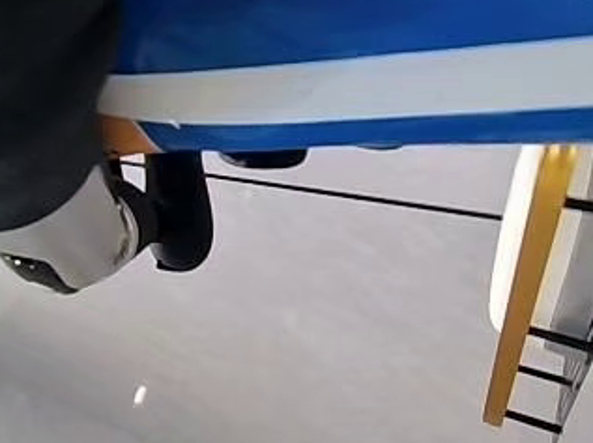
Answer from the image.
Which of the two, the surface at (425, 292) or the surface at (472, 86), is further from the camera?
surface at (425, 292)
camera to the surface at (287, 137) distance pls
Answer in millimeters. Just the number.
89
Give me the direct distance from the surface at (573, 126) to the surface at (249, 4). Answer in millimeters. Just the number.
40
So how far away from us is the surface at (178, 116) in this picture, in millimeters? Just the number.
87
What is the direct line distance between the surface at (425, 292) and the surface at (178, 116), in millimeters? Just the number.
568
